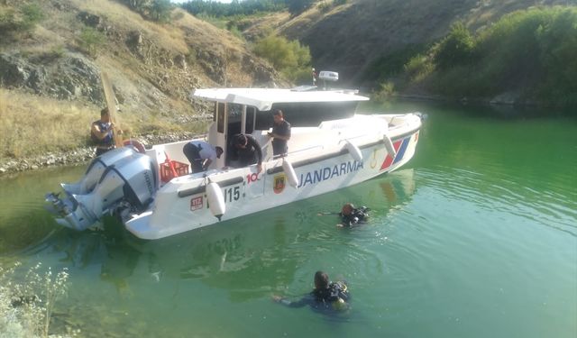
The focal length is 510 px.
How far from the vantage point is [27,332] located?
4.69m

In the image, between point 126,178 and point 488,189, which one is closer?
point 126,178

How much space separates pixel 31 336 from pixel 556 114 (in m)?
30.3

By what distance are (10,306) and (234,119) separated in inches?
220

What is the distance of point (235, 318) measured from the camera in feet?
20.8

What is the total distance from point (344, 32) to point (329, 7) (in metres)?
14.3

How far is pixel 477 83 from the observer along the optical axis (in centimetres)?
3878

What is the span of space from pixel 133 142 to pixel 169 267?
123 inches

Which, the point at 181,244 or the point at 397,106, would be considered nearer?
the point at 181,244

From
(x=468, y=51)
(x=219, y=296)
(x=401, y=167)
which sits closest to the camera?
(x=219, y=296)

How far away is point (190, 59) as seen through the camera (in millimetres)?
28219

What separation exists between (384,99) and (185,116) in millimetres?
21605

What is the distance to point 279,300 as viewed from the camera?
6746 millimetres

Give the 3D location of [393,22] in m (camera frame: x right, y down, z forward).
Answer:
(12.67, -17.62, 61.22)

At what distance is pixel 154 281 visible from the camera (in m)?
7.32

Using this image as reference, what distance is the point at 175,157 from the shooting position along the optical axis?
1066 centimetres

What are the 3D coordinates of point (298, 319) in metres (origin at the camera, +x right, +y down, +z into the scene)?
(0.13, 1.86, 6.28)

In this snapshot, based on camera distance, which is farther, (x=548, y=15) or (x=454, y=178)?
(x=548, y=15)

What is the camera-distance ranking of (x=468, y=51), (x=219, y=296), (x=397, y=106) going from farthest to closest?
(x=468, y=51)
(x=397, y=106)
(x=219, y=296)

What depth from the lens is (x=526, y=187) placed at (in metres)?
12.4

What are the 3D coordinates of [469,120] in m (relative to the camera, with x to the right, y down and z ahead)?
(9.54, -2.57, 26.78)

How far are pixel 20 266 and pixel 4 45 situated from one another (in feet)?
45.5

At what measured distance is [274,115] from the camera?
992cm
